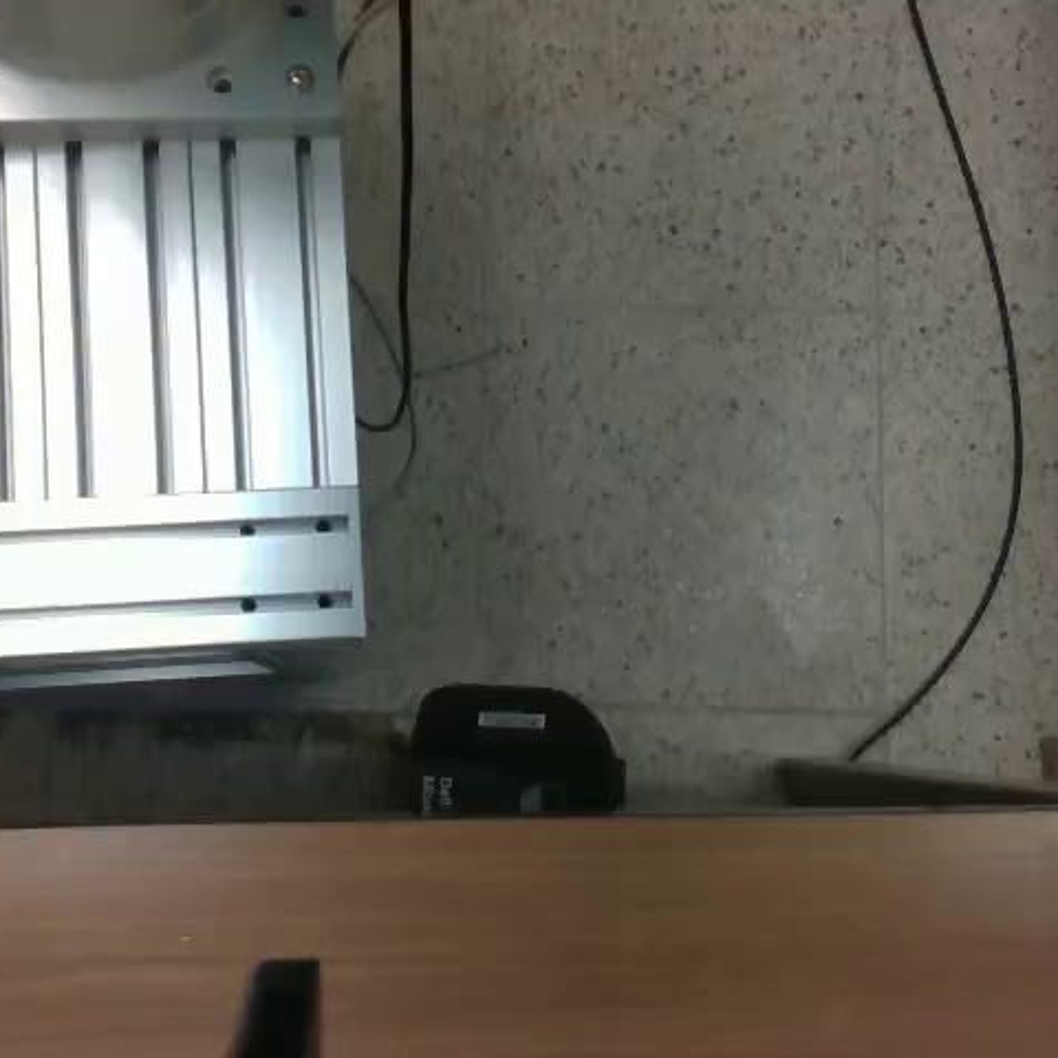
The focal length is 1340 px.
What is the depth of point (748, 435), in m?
1.362
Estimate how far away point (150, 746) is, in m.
1.274
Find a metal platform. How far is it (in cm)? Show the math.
Location: (36, 353)
Endpoints: (23, 70), (42, 672)
Apparent span = √((42 - 23)² + (672 - 70)²) = 602 px
Real span ≈ 24.4 cm
Distance from the camera = focal length × real span / apparent span = 1340 × 24.4 / 602 = 54.3 cm
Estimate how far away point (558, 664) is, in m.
1.316
